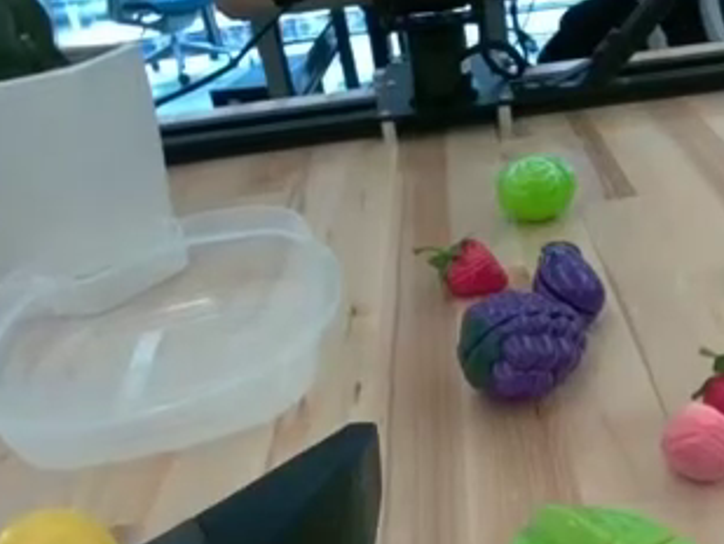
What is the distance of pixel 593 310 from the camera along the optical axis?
372 millimetres

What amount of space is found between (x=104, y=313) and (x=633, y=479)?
34.0cm

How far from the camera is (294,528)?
0.246 ft

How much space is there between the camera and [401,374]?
377 mm

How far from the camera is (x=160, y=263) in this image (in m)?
0.52

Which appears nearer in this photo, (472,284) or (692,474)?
(692,474)

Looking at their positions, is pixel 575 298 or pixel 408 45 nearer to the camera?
pixel 575 298

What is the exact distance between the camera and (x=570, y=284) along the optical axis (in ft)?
1.22

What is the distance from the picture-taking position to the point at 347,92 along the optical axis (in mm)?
864

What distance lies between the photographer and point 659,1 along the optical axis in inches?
27.29

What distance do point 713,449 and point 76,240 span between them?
15.17 inches

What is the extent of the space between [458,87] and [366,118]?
0.10 metres

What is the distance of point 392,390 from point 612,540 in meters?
0.17

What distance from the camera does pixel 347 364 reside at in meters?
0.39

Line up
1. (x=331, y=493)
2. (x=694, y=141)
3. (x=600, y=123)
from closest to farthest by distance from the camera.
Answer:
(x=331, y=493) → (x=694, y=141) → (x=600, y=123)

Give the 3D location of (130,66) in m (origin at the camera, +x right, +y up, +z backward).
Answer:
(-0.139, 0.125, -0.506)

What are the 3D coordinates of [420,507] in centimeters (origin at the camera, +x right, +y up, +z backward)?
(2.3, -9.3, -29.4)

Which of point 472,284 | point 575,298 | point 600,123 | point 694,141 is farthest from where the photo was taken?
point 600,123

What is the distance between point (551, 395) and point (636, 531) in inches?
5.01

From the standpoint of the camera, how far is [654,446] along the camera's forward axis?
29.3cm

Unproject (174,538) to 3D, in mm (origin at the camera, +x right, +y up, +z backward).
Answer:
(-17, -25, -73)

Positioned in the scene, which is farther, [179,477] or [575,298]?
[575,298]

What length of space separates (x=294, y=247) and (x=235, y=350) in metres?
0.07
